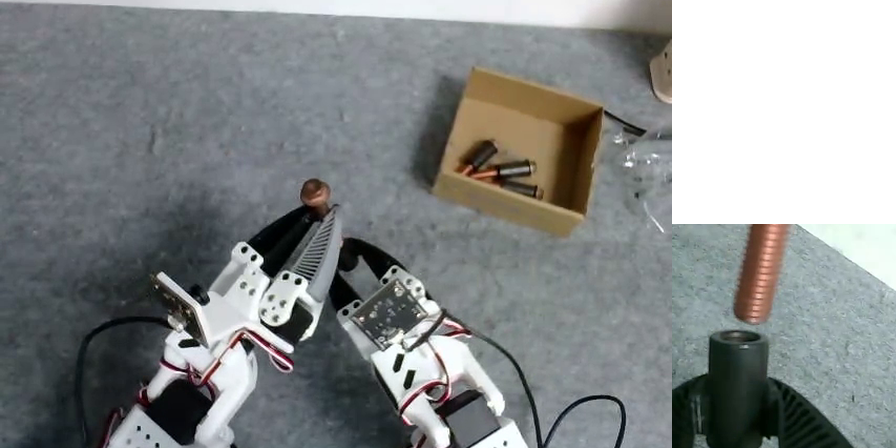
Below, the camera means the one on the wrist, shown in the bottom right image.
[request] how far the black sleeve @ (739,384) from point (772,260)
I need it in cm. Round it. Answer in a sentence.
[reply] The black sleeve @ (739,384) and point (772,260) are 5 cm apart.
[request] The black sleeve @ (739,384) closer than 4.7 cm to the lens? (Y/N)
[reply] N
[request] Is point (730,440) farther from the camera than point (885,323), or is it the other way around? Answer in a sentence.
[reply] Of point (730,440) and point (885,323), the one sitting further away is point (885,323).
